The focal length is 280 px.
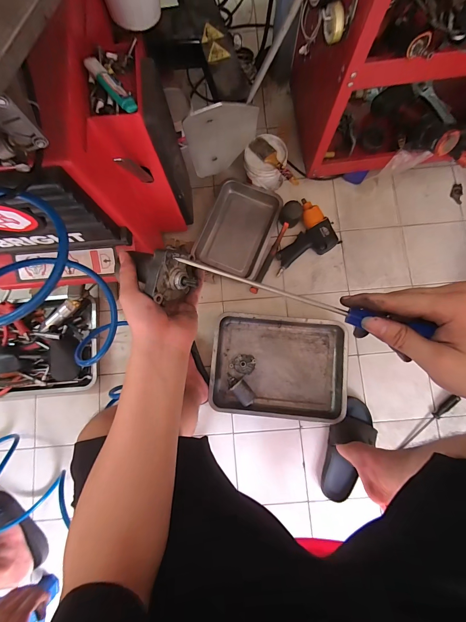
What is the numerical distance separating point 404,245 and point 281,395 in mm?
631

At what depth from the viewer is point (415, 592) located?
1.018 ft

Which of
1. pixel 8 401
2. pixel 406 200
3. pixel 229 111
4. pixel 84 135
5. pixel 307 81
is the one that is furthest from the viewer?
pixel 406 200

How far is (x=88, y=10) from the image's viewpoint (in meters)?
0.51

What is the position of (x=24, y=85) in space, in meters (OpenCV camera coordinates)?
(-0.265, -0.286, 0.355)

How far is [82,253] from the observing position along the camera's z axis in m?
0.66

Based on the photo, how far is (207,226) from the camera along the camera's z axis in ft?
2.98

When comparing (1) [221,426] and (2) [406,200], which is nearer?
(1) [221,426]

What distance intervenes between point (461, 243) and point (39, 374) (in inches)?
54.93

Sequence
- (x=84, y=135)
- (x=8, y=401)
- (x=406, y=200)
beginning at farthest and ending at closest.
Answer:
(x=406, y=200), (x=8, y=401), (x=84, y=135)

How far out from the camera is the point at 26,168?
0.35 metres

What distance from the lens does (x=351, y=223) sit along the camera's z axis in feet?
3.03

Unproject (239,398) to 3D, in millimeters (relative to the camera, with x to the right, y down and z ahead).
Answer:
(19, 251, 804)

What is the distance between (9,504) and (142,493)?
33.40 inches

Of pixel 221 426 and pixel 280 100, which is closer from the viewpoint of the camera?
pixel 221 426

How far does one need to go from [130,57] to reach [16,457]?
105.6 cm

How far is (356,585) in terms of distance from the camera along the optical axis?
0.34m

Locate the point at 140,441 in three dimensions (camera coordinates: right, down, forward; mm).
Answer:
(-94, 132, 284)

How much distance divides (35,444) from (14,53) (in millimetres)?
984

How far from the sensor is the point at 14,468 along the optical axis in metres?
0.83

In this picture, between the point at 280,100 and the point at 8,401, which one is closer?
the point at 8,401

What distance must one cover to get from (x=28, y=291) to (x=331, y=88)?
1.02 m

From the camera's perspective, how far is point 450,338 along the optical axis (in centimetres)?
21.4
